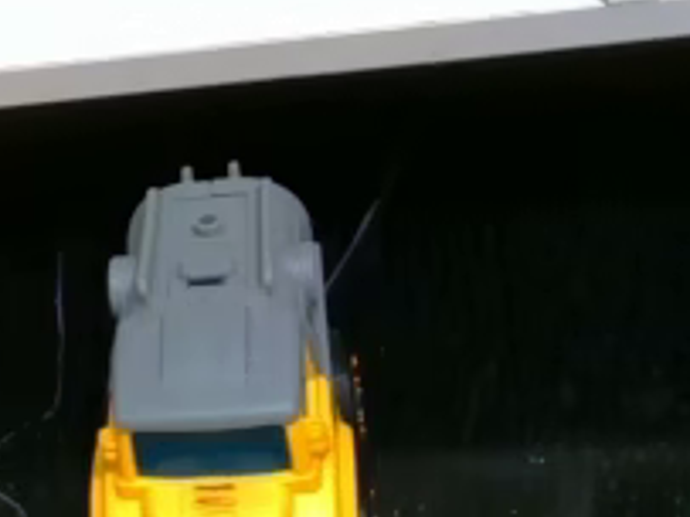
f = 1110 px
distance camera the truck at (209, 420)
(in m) 0.226
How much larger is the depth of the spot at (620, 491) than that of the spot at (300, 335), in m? 0.049
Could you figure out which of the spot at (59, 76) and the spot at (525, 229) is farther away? spot at (525, 229)
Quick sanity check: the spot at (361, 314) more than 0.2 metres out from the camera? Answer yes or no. yes
